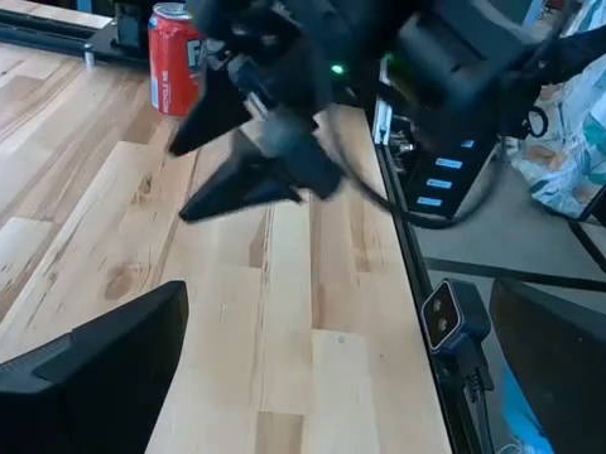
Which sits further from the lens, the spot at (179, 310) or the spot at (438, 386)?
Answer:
the spot at (438, 386)
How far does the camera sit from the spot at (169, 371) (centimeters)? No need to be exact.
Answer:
9 cm
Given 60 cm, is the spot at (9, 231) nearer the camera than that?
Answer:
yes
